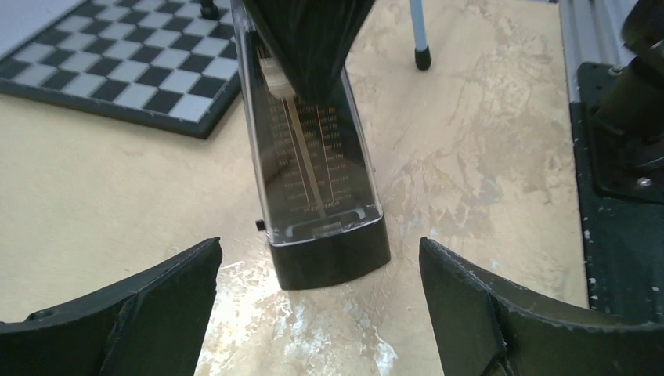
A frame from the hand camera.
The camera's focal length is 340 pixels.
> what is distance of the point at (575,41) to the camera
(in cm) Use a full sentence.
From the lens, the point at (575,41) is about 44.9 centimetres away.
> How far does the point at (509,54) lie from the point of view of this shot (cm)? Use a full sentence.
Measured from the camera, the point at (509,54) is 44.0 centimetres away.
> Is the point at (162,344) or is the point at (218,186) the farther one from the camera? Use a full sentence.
In terms of distance to the camera, between the point at (162,344) and the point at (218,186) the larger belongs to the point at (218,186).
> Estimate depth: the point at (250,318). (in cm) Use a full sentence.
The distance from the camera to the point at (250,318) comes out to 25.5 centimetres.
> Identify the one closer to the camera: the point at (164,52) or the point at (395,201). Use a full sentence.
Measured from the camera, the closer of the point at (164,52) and the point at (395,201) is the point at (395,201).
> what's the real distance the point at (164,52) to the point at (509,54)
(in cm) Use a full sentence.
The distance separating the point at (164,52) and the point at (509,54) is roughly 44.5 centimetres.
